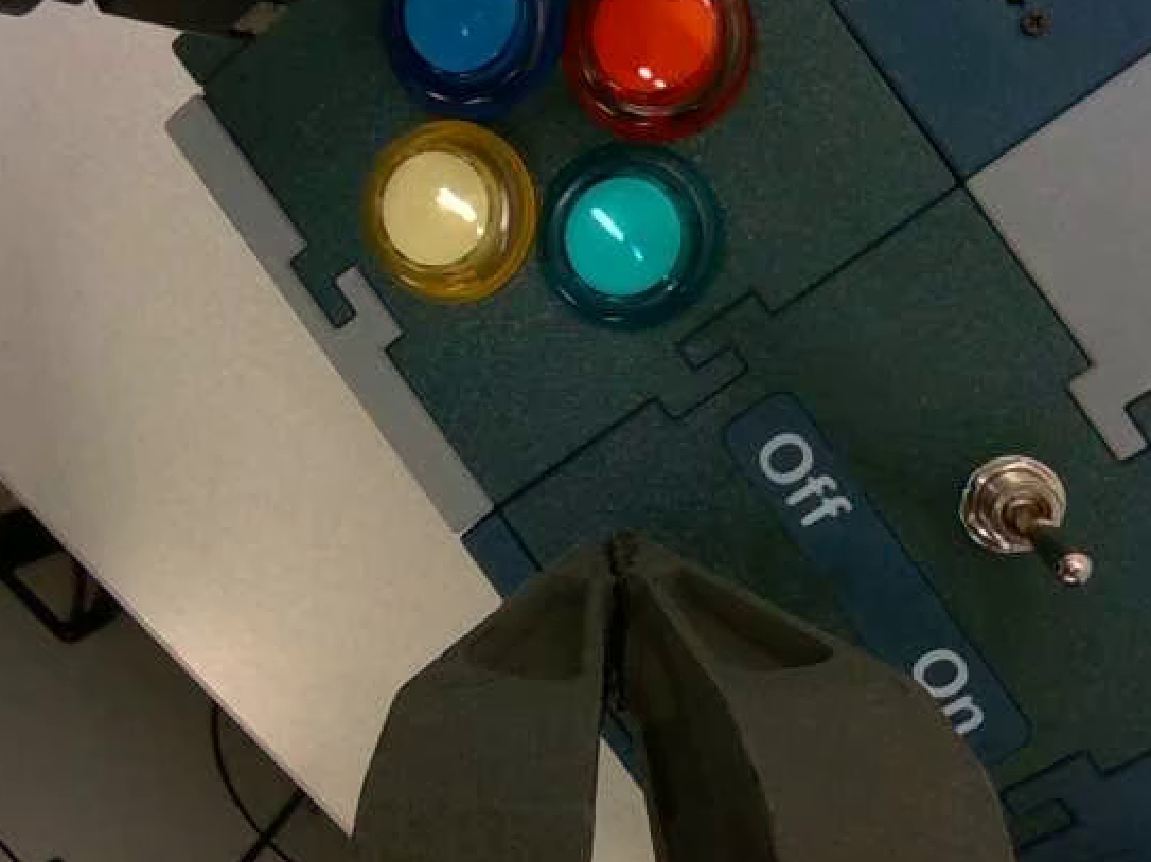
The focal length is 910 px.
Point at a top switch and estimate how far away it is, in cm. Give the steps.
Pixel: (1016, 519)
Endpoints: (1018, 554), (1053, 472)
Size in the image = sqrt((1053 - 1018)^2 + (554 - 472)^2) = 89 px
Actual size ≈ 1.5 cm
Distance from the camera = focal length * actual size / size in the image = 910 * 1.5 / 89 = 15.3 cm
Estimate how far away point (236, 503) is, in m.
0.280
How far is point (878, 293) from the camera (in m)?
0.151
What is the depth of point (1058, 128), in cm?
14.3
